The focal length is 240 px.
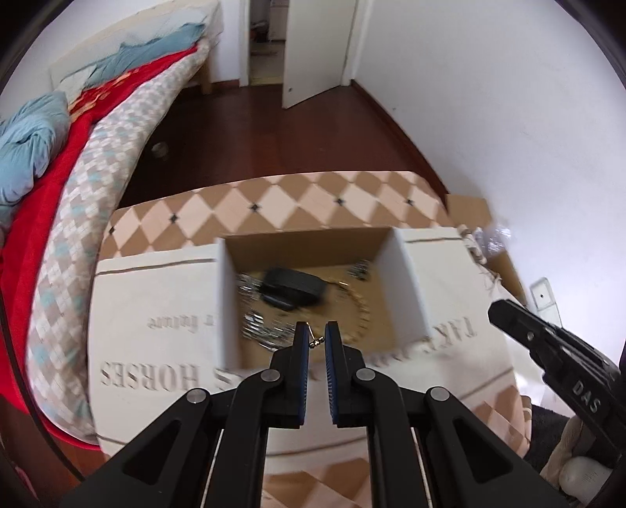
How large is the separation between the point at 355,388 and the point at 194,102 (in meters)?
2.017

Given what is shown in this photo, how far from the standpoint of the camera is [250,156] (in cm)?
103.8

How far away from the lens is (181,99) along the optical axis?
1.371 meters

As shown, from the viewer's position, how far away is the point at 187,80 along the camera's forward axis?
762mm

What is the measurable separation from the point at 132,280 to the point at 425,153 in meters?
1.309

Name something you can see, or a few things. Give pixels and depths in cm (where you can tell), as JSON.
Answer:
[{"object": "crumpled light-blue quilt", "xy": [29, 141]}, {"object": "red blanket", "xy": [51, 203]}, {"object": "brown cardboard sheet", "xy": [469, 208], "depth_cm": 69.7}, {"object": "thin hook", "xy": [315, 341]}]

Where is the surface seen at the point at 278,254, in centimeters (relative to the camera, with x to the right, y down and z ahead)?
(-3.8, -1.2, 24.8)

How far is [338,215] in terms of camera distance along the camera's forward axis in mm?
326

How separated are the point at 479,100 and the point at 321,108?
1046mm

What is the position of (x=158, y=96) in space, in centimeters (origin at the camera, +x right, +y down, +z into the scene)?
(-54.3, -58.7, 54.1)

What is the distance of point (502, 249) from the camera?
667 mm

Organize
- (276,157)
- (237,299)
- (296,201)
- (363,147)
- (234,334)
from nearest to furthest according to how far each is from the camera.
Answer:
(234,334) → (237,299) → (296,201) → (276,157) → (363,147)

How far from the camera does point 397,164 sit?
1146 mm

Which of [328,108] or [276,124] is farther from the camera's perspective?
[328,108]

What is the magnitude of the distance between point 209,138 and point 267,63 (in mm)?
1745

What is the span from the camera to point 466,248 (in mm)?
334

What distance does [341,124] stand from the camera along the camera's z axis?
1.279m

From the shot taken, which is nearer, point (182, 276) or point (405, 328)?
point (405, 328)
